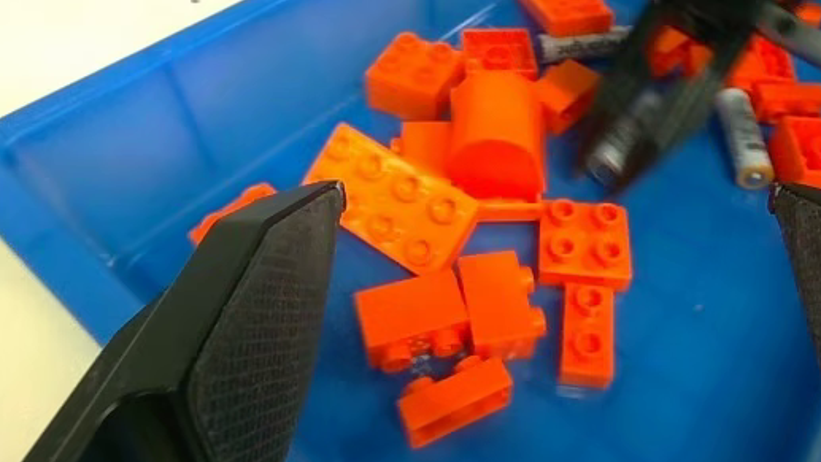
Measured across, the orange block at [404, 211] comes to 1 in.
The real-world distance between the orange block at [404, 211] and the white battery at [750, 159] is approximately 5 in.
